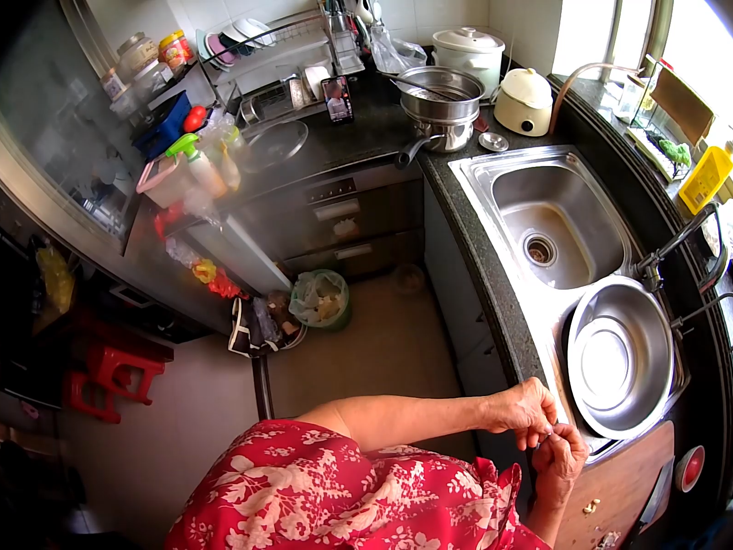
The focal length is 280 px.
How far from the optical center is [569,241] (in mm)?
687

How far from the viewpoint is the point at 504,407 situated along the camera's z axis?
267 mm

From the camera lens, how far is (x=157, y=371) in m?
1.359

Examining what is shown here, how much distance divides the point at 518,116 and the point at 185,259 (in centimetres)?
122.1

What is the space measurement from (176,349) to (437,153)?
5.788ft

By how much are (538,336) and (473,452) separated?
0.873 metres

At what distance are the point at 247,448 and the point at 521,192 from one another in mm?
903

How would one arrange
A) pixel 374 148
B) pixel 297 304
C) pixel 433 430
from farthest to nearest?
1. pixel 297 304
2. pixel 374 148
3. pixel 433 430

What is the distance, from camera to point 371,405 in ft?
1.011

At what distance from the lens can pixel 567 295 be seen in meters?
0.481

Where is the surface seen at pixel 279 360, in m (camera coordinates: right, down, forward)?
(-0.444, 0.434, 1.335)

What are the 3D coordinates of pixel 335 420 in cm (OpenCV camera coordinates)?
(-3.7, 16.8, 29.3)

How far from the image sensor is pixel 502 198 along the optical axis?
2.527 ft

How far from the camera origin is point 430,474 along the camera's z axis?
0.617ft

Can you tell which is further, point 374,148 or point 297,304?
point 297,304

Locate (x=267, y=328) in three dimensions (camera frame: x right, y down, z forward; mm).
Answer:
(-457, 244, 1226)

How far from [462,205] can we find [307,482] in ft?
1.945

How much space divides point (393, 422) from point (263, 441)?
0.512ft

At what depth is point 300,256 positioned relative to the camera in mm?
1103

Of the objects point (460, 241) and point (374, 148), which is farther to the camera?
point (374, 148)

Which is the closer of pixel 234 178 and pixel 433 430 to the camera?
pixel 433 430

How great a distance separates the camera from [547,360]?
42.2cm

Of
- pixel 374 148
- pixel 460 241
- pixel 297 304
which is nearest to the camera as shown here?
pixel 460 241
